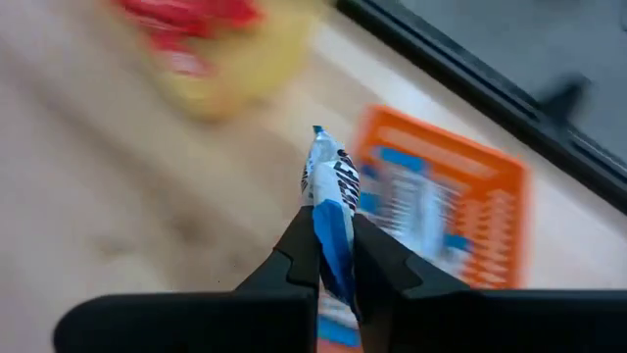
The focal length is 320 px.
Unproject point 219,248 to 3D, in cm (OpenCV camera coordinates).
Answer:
(-6.2, 5.0, 21.6)

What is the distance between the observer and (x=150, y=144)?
23.6 centimetres

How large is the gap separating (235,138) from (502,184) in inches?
7.63

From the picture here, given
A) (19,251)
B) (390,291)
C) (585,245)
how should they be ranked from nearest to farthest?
(390,291) → (19,251) → (585,245)

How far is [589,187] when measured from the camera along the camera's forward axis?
271 millimetres

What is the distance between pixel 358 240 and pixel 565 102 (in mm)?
290

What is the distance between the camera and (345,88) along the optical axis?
0.278 m

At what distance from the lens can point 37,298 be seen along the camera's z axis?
191mm

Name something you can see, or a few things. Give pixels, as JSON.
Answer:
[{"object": "light blue-and-white candy bar", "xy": [331, 186]}]

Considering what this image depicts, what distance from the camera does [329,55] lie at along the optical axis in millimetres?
289

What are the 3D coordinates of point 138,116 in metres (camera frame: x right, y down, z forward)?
(-0.132, -0.044, 0.242)

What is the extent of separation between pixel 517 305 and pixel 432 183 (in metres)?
0.195

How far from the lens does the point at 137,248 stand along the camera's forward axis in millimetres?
209

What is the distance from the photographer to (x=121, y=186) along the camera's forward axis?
0.727 ft

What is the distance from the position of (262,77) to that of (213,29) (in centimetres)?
8.0

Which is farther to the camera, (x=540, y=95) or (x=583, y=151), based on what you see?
(x=540, y=95)

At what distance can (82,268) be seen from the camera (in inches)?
7.87

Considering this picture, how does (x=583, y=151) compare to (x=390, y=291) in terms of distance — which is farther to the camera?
(x=583, y=151)
